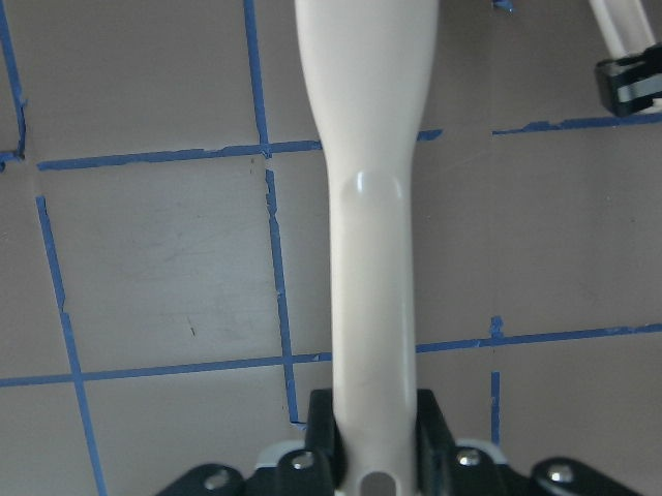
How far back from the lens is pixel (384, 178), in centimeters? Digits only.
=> 13.1
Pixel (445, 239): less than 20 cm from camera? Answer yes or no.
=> No.
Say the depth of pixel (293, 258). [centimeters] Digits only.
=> 52.4
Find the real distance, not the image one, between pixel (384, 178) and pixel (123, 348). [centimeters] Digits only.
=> 49.9
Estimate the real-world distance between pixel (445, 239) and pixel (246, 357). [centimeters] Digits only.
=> 26.0
